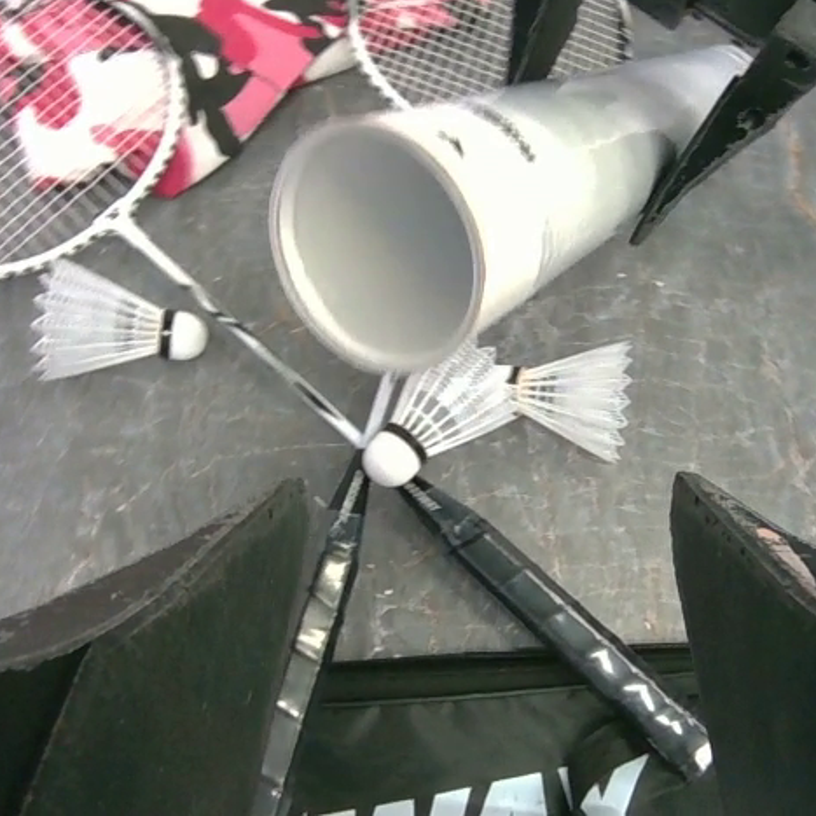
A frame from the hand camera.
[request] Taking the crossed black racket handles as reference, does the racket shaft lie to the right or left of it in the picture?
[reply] Left.
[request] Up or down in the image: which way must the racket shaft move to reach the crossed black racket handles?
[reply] Down.
